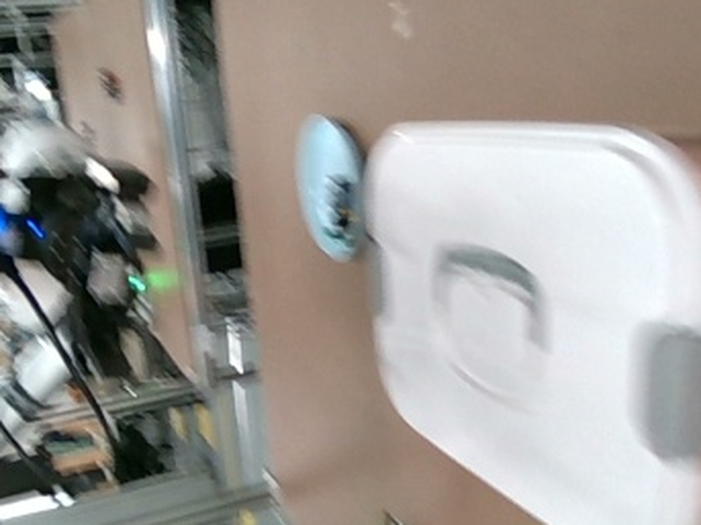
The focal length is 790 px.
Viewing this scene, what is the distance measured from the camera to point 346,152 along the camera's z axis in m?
1.029

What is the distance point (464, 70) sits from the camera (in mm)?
764

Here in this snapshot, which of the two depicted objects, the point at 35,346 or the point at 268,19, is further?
the point at 268,19

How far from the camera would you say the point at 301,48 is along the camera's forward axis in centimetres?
113.2

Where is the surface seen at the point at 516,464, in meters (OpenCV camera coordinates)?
(0.108, 0.132, 0.506)

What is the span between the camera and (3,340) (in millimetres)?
633

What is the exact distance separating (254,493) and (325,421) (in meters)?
0.557

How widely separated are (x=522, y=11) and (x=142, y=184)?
0.364 meters

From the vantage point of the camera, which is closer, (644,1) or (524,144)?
(524,144)

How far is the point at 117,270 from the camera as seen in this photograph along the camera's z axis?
0.613 meters

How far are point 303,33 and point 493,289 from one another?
0.726 metres

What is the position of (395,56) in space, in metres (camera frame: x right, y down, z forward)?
(0.049, -0.223, 0.889)

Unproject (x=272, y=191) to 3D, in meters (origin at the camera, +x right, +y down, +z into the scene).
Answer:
(-0.130, -0.117, 1.346)

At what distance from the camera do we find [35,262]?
23.60 inches

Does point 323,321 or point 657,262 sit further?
point 323,321

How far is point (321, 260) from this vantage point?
1.190m

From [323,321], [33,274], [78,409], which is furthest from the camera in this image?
[323,321]

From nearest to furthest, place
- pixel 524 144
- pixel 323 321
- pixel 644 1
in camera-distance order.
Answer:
pixel 524 144 < pixel 644 1 < pixel 323 321

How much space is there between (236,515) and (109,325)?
4.060ft

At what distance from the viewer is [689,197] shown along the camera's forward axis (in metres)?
0.354

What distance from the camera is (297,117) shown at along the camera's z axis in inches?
46.86

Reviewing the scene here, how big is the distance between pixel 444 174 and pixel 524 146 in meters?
0.084

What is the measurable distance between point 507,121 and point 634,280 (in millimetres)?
355
